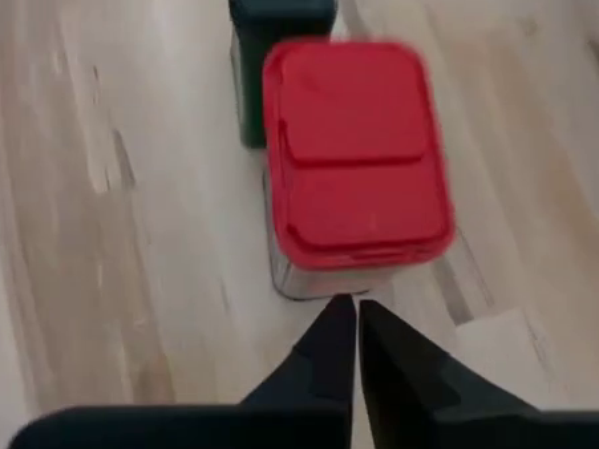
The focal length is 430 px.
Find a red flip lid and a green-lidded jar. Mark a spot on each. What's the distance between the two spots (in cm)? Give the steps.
Red flip lid: pixel (363, 211), depth ≈ 10.9 cm
Green-lidded jar: pixel (268, 20), depth ≈ 11.9 cm
Gap in the image plane ≈ 6.0 cm
Depth gap = 11.9 - 10.9 = 1.0 cm
Straight-line distance = sqrt(gap in the image plane^2 + depth gap^2) = sqrt(6.0^2 + 1.0^2) = 6.1 cm
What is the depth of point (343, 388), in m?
0.06
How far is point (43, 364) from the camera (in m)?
0.17
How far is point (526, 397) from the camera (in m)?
0.18
